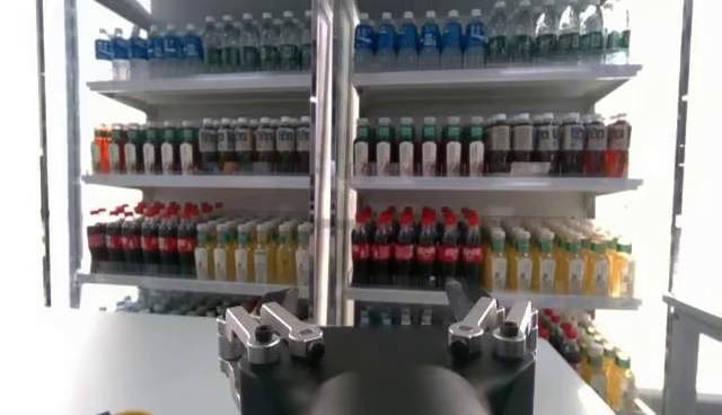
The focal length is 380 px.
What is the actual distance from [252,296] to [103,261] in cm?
55.1

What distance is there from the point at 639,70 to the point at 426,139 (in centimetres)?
65.9

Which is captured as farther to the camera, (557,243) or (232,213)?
(232,213)

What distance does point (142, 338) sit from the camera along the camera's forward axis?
634mm

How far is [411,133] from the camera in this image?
121.3 centimetres

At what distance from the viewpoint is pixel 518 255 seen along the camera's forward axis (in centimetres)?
113.0

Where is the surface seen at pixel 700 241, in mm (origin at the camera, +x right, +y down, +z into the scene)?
(1026, 91, 1137)

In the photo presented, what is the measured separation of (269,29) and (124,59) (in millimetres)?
568

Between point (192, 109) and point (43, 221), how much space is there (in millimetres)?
693

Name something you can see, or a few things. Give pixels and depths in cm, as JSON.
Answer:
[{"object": "drink shelves", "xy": [451, 147], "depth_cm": 118.2}]

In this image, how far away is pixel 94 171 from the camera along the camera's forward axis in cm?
138.1

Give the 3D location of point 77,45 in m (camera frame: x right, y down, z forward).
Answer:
(-1.580, -0.914, 2.037)

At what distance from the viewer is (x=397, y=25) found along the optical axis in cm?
128.4

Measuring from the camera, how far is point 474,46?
3.949 ft

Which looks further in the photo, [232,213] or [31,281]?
[31,281]

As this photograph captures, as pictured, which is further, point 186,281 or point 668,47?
point 186,281

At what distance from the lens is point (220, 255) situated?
1.278m

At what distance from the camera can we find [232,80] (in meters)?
1.286
